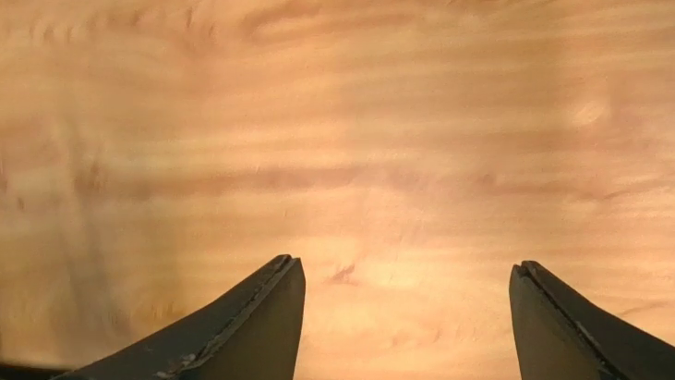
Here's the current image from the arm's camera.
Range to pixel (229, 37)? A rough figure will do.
38 cm.
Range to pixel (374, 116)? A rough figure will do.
35 cm.
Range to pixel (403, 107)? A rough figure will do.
34 cm.
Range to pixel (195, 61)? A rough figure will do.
39 cm.
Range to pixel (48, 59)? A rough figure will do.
44 cm.
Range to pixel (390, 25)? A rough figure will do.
34 cm.
